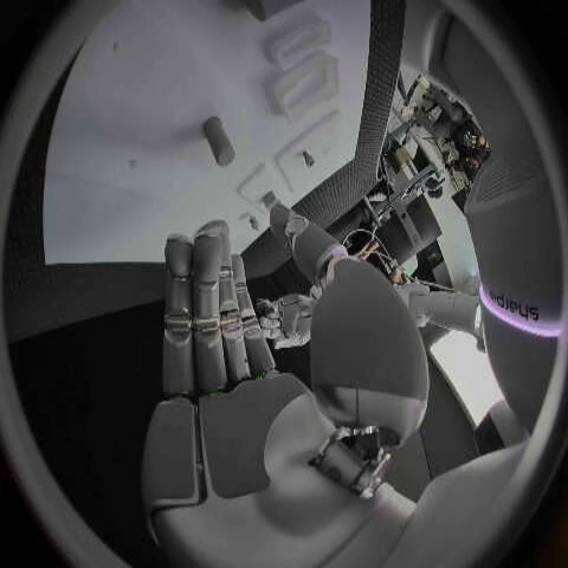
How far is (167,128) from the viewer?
0.086 meters

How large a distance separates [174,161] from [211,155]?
1.59 inches

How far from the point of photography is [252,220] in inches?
10.75

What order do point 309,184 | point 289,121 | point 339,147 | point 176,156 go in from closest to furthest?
point 176,156 → point 289,121 → point 339,147 → point 309,184

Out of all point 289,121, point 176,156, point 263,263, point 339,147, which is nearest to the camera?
point 176,156

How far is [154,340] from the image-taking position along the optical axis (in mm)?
289

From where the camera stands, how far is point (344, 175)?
368 millimetres

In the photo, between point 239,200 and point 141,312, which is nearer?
point 239,200

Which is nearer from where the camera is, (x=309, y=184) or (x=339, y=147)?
(x=339, y=147)

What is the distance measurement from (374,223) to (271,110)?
1.253 metres

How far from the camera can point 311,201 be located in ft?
1.319

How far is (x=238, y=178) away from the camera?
0.194 metres

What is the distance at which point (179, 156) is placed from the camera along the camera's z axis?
11.4 centimetres

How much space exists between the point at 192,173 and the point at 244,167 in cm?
6.9

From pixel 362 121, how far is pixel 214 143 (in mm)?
272

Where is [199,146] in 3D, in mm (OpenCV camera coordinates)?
(-77, -105, 120)

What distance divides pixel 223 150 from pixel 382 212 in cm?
150.0

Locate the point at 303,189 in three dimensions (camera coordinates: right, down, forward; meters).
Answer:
(0.051, -0.160, 0.317)

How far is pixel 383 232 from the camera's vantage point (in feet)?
3.822

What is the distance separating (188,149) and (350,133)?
26.2 centimetres

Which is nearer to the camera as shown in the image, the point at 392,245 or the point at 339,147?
the point at 339,147

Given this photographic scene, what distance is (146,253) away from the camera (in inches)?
7.27

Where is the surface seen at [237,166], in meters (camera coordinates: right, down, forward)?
(-0.053, -0.118, 0.176)
